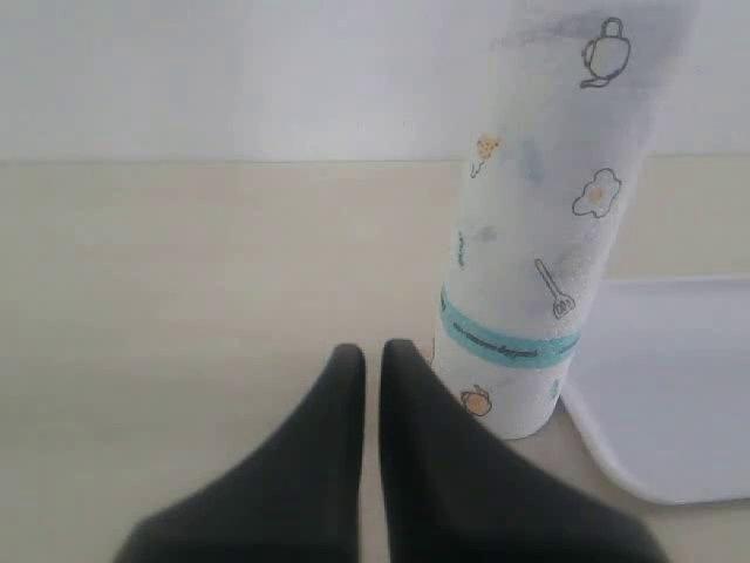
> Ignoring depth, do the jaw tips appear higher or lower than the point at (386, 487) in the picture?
The jaw tips are higher in the picture.
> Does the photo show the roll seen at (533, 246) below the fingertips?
No.
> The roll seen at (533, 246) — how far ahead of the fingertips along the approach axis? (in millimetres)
153 mm along the approach axis.
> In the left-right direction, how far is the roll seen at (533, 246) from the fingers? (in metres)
Just about 0.073 m right.
